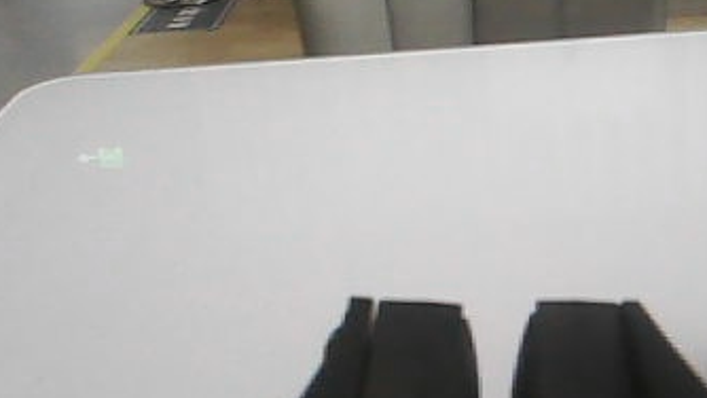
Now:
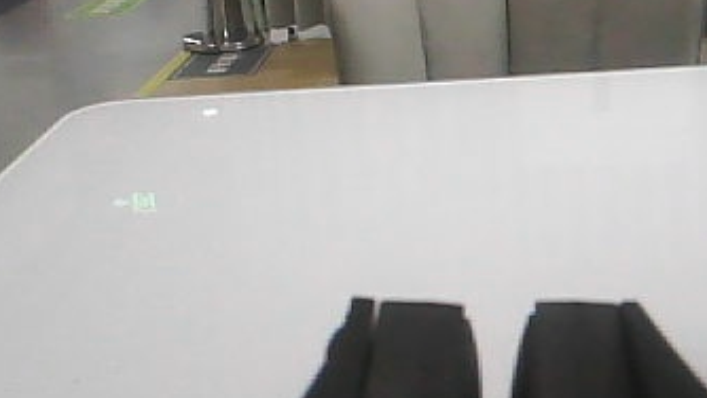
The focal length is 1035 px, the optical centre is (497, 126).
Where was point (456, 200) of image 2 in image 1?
[425, 179]
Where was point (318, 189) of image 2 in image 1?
[285, 170]
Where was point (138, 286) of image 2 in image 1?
[104, 278]
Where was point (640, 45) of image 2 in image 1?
[606, 5]
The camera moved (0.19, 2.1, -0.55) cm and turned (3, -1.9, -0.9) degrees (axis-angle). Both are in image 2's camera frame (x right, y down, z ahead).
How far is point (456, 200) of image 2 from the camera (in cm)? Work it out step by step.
Match in image 1: (425, 179)
Lens distortion: small
With the camera's turn undone = (425, 179) rotated by (-3, 1.9, 0.9) degrees = (458, 233)
Shift in y = 233 - 200 = 33 px
Pixels from centre = 233 - 126 = 107 px
Depth = (focal length × move down - pixels from centre × move ahead) / shift = (1035 × 2.1 - 107 × (-0.55)) / 33 = (2173.5 - (-58.85)) / 33 = 2232.35 / 33 = 67.6 cm
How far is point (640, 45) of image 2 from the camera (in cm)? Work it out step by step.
Match in image 1: (606, 5)
Lens distortion: small
With the camera's turn undone = (606, 5) rotated by (-3, 1.9, 0.9) degrees = (642, 61)
Shift in y = 61 - 45 = 16 px
Pixels from centre = 61 - 126 = -65 px
Depth = (focal length × move down - pixels from centre × move ahead) / shift = (1035 × 2.1 - (-65) × (-0.55)) / 16 = (2173.5 - 35.75) / 16 = 2137.75 / 16 = 133.6 cm
